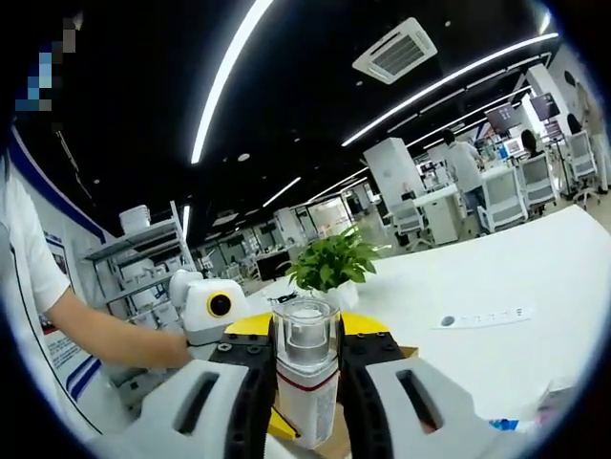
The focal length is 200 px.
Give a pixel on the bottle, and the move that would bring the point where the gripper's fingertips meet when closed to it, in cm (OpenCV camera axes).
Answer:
(305, 349), offset (-1.1, 0.3, -4.6)

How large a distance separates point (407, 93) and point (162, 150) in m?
3.95

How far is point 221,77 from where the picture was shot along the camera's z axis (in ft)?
4.11

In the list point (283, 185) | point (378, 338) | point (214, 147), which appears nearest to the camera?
point (378, 338)

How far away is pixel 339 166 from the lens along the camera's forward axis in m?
5.48

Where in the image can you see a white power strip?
(482, 316)

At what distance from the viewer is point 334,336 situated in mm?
89

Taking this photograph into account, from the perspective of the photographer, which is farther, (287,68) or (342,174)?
(342,174)

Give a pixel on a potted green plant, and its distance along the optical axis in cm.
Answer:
[334,263], 74.0 cm

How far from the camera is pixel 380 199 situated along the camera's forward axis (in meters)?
5.47

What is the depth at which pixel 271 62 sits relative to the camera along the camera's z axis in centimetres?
144.3

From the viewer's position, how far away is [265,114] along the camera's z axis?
7.587ft

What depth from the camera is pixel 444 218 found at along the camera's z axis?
2.62 meters

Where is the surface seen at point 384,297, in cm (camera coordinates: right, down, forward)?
(31.2, 28.8, 72.9)

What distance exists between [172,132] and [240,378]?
2555 mm

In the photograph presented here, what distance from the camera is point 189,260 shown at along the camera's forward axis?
194.1 cm

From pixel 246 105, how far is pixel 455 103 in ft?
17.67

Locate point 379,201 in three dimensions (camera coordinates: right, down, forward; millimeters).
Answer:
(2093, -705, 5483)

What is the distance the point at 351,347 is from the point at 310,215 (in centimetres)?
585.4

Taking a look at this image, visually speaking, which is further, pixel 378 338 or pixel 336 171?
pixel 336 171
